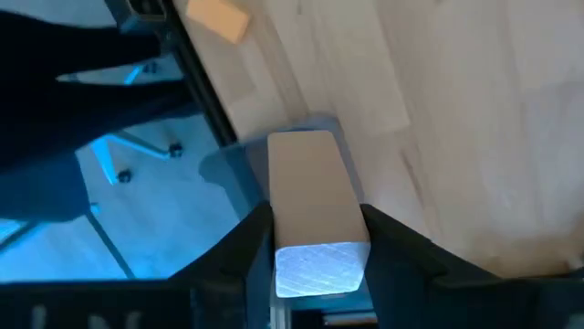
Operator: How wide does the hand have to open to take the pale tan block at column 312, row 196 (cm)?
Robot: 2.8 cm
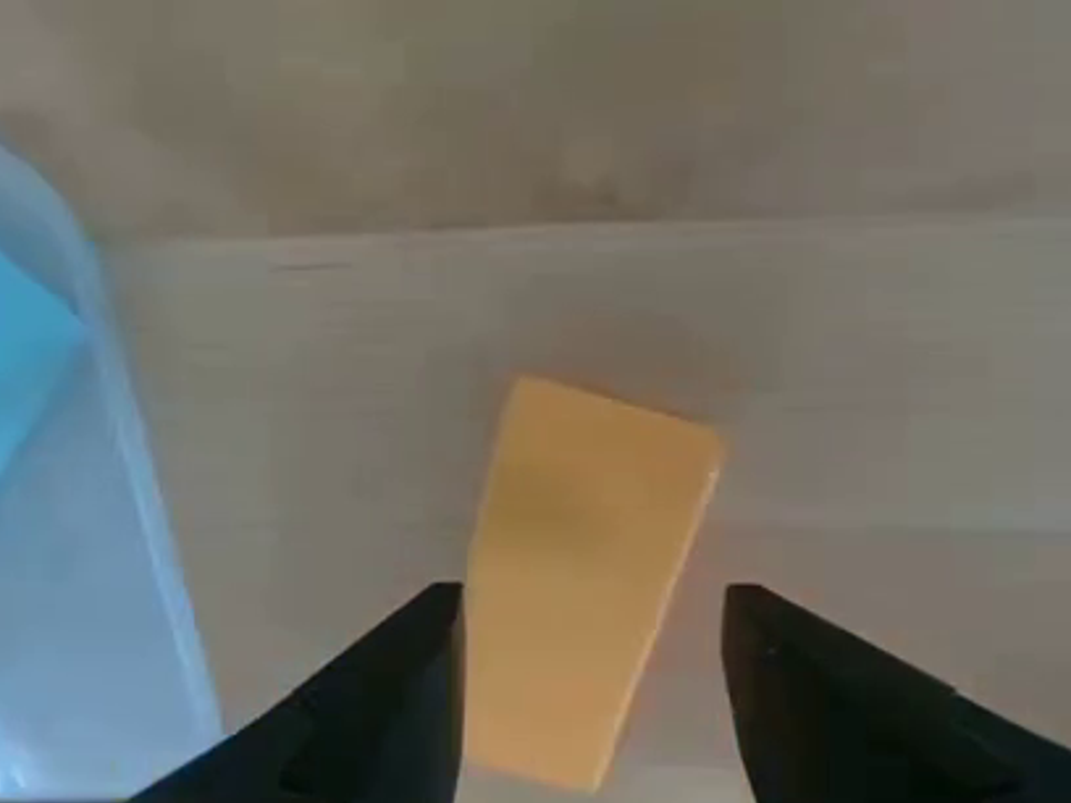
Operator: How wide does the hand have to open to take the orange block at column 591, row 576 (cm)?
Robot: 2.9 cm
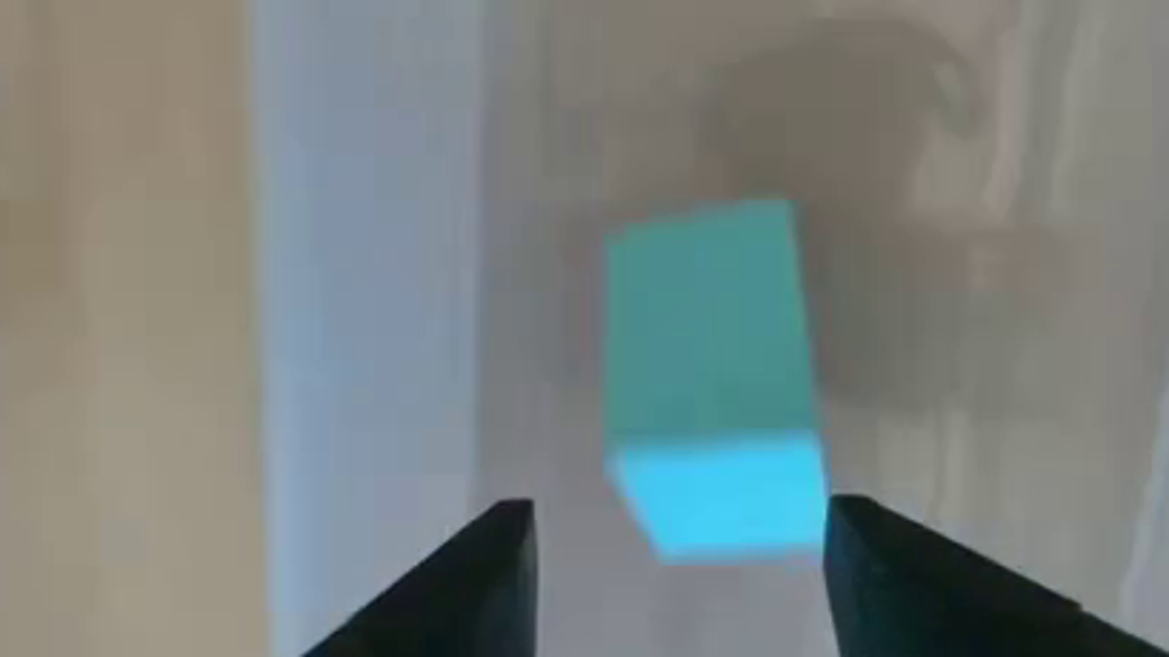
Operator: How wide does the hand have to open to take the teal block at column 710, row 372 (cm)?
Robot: 2.9 cm
